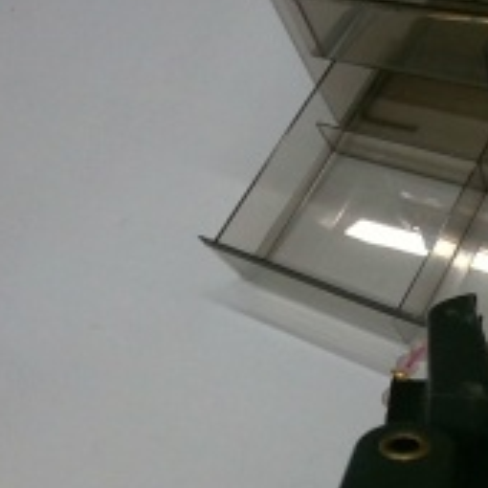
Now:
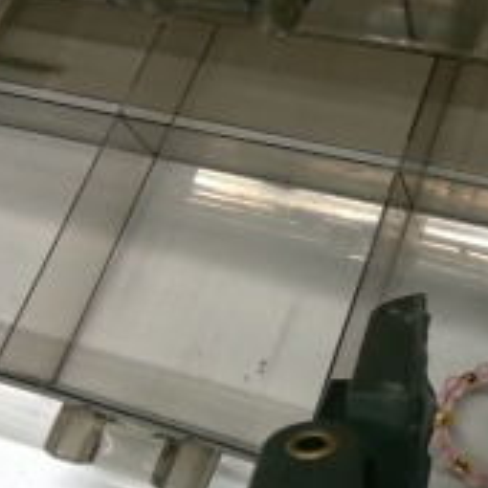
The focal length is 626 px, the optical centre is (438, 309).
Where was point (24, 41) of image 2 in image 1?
[391, 108]
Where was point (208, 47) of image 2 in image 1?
out of view
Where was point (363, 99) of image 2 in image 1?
out of view
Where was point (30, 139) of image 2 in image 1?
[394, 174]
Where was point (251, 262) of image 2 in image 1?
out of view
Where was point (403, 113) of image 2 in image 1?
out of view
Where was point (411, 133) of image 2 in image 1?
out of view
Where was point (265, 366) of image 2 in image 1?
out of view
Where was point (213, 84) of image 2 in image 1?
out of view
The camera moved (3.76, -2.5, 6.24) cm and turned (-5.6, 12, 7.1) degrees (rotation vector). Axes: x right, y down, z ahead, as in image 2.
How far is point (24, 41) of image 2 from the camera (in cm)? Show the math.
In image 1: (391, 108)
Lens distortion: too large to triangulate
Estimated depth ≈ 18.7 cm
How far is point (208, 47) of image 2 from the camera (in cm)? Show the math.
In image 1: out of view, so can't triangulate
Estimated depth ≈ 17.8 cm
